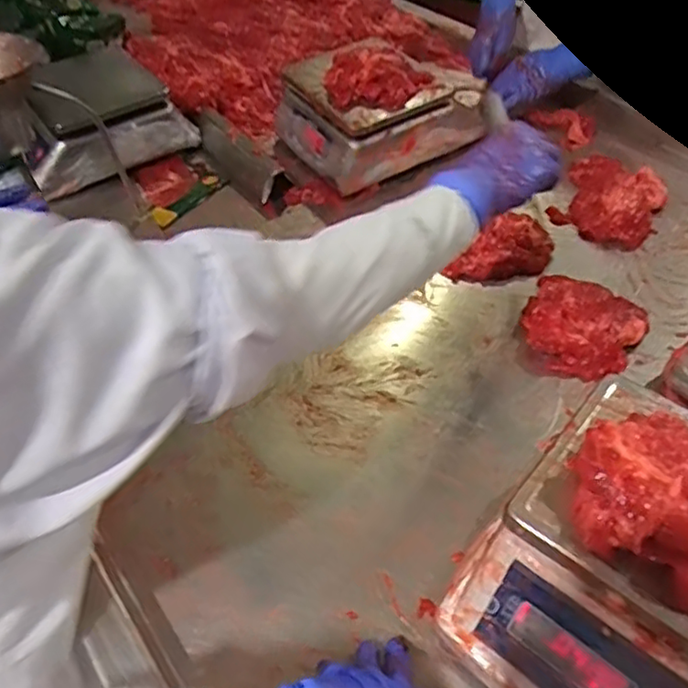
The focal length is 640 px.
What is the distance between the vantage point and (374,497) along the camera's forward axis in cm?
62.9

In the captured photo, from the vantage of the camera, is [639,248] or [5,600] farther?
[639,248]

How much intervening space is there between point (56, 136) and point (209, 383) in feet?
2.24

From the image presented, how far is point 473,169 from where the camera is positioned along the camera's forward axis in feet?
1.95

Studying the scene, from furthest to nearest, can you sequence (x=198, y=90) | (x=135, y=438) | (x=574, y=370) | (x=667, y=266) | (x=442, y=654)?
1. (x=198, y=90)
2. (x=667, y=266)
3. (x=574, y=370)
4. (x=442, y=654)
5. (x=135, y=438)

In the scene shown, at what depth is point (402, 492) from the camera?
0.63 m

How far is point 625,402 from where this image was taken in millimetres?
509

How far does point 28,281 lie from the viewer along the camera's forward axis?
325 mm

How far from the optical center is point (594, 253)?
2.761 feet

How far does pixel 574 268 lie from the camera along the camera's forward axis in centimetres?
83.1

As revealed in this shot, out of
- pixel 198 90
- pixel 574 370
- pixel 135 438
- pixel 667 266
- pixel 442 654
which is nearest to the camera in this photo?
pixel 135 438

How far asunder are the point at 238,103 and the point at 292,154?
151 millimetres

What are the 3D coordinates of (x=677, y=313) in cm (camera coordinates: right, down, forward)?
(40.1, -3.7, 76.7)

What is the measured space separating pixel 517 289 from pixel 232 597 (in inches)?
19.63

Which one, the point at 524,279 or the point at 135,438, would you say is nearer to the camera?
the point at 135,438

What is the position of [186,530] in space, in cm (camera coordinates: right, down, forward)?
(-15.0, 17.7, 60.6)

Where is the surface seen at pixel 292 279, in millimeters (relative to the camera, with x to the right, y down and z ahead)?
(-35, -44, 432)

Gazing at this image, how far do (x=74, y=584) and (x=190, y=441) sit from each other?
0.19m

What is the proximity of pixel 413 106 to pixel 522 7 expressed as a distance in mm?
359

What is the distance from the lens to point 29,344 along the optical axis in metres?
0.33

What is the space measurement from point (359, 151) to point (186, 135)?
30.5cm

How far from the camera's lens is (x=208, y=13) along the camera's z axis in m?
1.25

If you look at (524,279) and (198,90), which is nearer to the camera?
(524,279)
